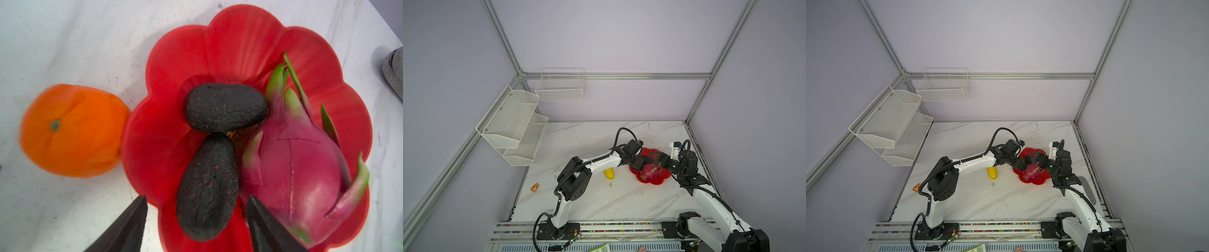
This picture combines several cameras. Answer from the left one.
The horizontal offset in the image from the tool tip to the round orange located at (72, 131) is 8.6 centimetres to the left.
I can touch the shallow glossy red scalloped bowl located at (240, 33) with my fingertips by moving 4.8 centimetres to the right, 10.3 centimetres up and 12.4 centimetres forward.
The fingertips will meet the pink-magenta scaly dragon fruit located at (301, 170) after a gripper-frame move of 7.5 centimetres to the right, 1.3 centimetres up and 1.6 centimetres forward.
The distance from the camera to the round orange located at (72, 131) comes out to 9.6 centimetres.
